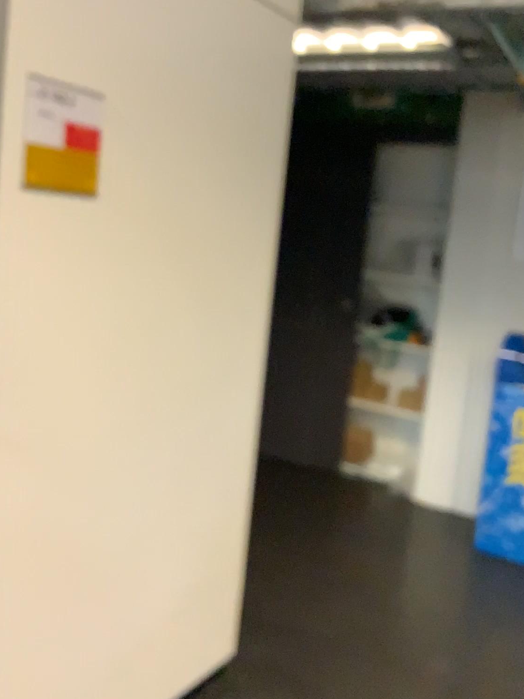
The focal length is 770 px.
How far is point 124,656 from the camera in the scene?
2083mm

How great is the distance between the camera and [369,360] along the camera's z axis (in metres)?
4.79

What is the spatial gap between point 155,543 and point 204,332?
1.93ft

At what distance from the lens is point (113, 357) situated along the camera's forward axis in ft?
6.04

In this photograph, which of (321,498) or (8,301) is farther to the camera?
(321,498)

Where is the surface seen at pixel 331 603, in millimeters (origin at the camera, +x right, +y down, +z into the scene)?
(277, 1011, 3111)

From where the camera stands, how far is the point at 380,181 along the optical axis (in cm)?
472

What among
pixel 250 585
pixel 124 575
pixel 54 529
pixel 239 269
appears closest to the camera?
pixel 54 529

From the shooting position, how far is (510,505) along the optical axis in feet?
12.2

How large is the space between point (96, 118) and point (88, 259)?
0.30 m

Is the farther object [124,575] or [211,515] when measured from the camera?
[211,515]

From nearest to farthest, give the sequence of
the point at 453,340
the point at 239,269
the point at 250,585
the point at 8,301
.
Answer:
the point at 8,301 → the point at 239,269 → the point at 250,585 → the point at 453,340

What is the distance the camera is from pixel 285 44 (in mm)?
2268

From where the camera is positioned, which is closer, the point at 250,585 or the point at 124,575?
the point at 124,575

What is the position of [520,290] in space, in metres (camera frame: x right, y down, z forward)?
(1.37, -0.31, 4.05)

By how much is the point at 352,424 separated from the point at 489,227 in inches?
58.7

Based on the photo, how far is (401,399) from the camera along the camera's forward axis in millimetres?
4781

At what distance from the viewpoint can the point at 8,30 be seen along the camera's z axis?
142 cm

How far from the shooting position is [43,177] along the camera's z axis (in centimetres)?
155

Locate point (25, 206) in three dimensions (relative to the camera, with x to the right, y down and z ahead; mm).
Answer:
(-467, -283, 1522)

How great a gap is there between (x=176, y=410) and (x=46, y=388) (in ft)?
1.66

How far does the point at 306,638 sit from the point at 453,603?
74cm

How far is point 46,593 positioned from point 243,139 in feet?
4.20
